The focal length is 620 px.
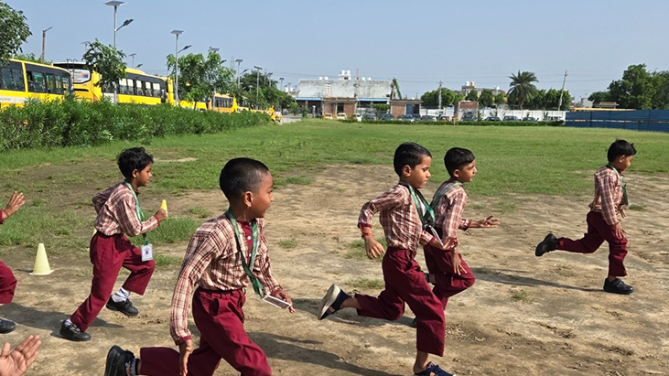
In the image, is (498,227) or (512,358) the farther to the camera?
(498,227)

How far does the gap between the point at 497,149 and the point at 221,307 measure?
89.1ft

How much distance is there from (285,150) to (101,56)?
14.6 m

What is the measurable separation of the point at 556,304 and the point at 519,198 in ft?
23.4

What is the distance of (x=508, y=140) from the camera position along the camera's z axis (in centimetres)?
3814

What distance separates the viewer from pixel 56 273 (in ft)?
21.0

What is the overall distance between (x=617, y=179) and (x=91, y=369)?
537 cm

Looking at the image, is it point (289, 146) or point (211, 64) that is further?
point (211, 64)

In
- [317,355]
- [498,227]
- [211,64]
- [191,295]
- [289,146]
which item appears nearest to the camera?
[191,295]

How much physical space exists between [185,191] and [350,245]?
17.9 feet

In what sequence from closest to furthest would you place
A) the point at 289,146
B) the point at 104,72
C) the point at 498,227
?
the point at 498,227 → the point at 289,146 → the point at 104,72

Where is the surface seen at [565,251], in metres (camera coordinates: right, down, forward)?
(2.73, 0.76, 7.70)

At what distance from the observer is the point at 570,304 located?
6.27 m

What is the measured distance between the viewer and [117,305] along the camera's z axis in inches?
208

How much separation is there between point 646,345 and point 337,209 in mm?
6548

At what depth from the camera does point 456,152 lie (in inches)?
190

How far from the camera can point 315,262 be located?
24.4 ft

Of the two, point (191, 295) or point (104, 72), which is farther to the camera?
point (104, 72)

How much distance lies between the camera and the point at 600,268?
773cm

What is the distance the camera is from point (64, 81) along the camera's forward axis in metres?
31.8

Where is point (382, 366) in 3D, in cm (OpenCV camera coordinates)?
(34, 130, 454)

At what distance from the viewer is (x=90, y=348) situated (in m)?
4.52

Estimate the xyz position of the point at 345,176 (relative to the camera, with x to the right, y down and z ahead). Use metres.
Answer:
(0.27, -0.32, 16.80)
